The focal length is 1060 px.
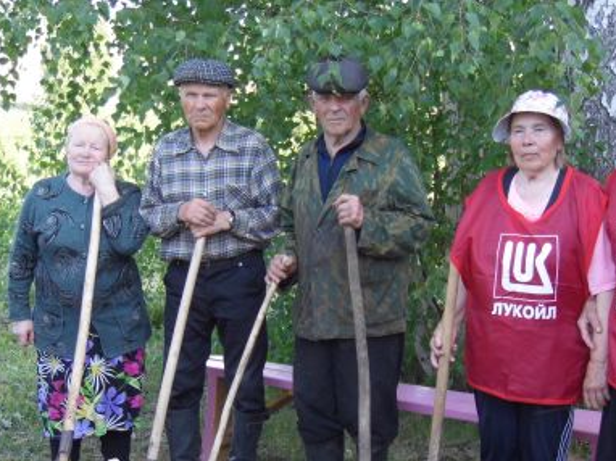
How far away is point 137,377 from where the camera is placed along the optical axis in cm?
456

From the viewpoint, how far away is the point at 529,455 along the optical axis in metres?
3.72

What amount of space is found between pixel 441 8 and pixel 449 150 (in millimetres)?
1111

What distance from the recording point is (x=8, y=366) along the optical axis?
6835 mm

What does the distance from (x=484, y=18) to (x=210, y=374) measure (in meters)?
2.14

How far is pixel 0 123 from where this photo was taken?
17.8 meters

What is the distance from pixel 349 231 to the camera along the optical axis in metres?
3.91

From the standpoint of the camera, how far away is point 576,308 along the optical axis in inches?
142

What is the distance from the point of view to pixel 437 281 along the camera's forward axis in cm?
479

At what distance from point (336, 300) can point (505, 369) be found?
0.78 metres

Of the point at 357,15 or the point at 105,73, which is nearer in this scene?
the point at 357,15

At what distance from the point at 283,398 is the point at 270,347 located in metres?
0.60

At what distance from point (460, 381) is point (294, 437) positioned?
912mm

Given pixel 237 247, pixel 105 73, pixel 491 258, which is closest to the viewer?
pixel 491 258

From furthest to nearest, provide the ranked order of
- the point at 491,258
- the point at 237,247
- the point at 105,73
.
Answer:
1. the point at 105,73
2. the point at 237,247
3. the point at 491,258

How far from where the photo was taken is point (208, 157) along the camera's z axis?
443 cm

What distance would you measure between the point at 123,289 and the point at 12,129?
534 inches

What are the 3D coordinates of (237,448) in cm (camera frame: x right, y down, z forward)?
(-32, 99, 476)

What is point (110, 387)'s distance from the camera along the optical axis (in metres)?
4.51

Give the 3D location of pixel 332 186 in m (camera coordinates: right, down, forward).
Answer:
(0.10, -0.17, 4.14)

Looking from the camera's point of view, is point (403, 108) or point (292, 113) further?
point (292, 113)

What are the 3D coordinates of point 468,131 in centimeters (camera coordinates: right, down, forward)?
(70, -43, 462)
